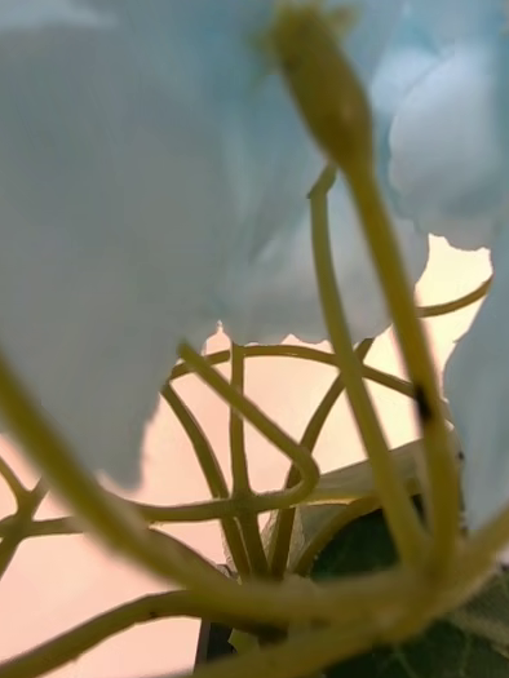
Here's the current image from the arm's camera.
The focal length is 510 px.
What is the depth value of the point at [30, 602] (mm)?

393 millimeters

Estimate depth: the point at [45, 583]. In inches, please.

16 inches

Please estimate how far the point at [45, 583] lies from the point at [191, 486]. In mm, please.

136 millimeters

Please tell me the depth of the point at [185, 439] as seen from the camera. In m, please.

0.40 meters

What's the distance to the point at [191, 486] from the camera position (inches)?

15 inches

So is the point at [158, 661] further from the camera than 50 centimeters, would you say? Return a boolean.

false

